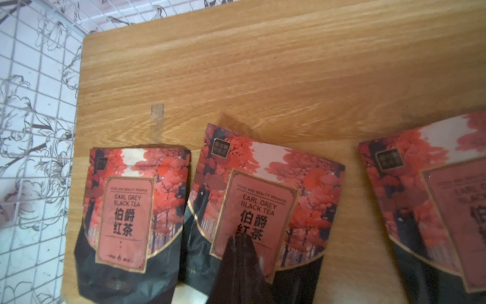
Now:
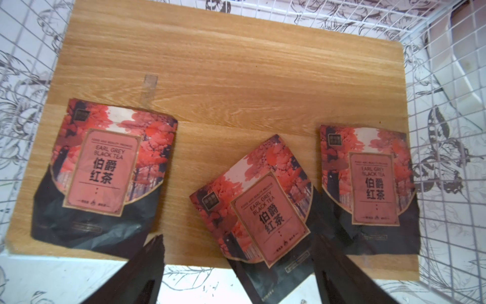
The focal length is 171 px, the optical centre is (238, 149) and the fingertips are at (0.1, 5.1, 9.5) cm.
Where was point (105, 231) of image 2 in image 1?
[132, 289]
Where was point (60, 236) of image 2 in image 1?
[97, 294]
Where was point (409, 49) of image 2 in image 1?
out of view
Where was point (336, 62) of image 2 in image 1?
[399, 13]
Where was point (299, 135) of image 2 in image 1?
[353, 138]
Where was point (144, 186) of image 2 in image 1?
[164, 234]
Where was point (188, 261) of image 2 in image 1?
out of view
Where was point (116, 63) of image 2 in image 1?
[124, 101]
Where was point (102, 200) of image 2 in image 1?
[126, 254]
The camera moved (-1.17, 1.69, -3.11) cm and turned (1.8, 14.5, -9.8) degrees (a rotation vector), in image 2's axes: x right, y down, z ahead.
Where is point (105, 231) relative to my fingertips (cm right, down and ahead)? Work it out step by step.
In image 1: (132, 289)
Lens distortion: small
With the camera's turn undone = (132, 289) rotated by (-1.8, -14.5, 9.8) degrees = (21, 306)
Parallax in x = 21 - 105 = -84 px
Pixels from centre = 21 - 238 = -217 px
Depth = (focal length * move right - pixels from centre * move ahead) / parallax = (171 * (-1.17) - (-217) * (-3.11)) / (-84) = (-200.07 - 674.87) / (-84) = -874.94 / (-84) = 10.4 cm
Right of the camera ≈ -8.1 cm
Down from the camera ≈ 4.7 cm
Offset = (right, down, depth) - fingertips = (-8.1, 4.7, 10.4) - (0.1, 5.1, 9.5) = (-8.2, -0.4, 0.9) cm
Between the fingers? no
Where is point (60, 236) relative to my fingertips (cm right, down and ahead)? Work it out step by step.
In image 1: (97, 294)
Lens distortion: small
With the camera's turn undone = (97, 294) rotated by (-1.8, -14.5, 9.8) degrees = (-42, 316)
Parallax in x = -42 - 60 = -102 px
Pixels from centre = -42 - 238 = -280 px
Depth = (focal length * move right - pixels from centre * move ahead) / parallax = (171 * (-1.17) - (-280) * (-3.11)) / (-102) = (-200.07 - 870.8) / (-102) = -1070.87 / (-102) = 10.5 cm
Right of the camera ≈ -10.9 cm
Down from the camera ≈ 5.0 cm
Offset = (right, down, depth) - fingertips = (-10.9, 5.0, 10.5) - (0.1, 5.1, 9.5) = (-11.0, -0.1, 1.0) cm
Between the fingers? no
